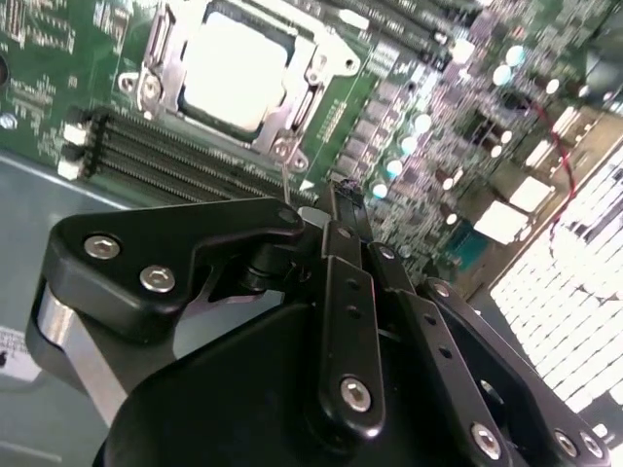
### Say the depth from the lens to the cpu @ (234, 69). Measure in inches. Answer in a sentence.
The cpu @ (234, 69) sits 7.0 in from the camera.

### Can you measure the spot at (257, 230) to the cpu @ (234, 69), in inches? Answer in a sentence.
A string stretched from the spot at (257, 230) to the cpu @ (234, 69) would measure 4.3 in.

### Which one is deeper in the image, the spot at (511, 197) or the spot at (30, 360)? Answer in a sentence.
As for the spot at (30, 360) and the spot at (511, 197), the farther away is the spot at (511, 197).

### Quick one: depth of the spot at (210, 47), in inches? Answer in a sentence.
The z-distance from the camera to the spot at (210, 47) is 6.8 in.

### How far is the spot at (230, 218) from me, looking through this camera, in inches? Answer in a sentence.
Relative to the camera, the spot at (230, 218) sits at a depth of 3.9 in.

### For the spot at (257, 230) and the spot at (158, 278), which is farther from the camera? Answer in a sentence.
Seen from the camera, of the spot at (257, 230) and the spot at (158, 278) the further one is the spot at (257, 230).

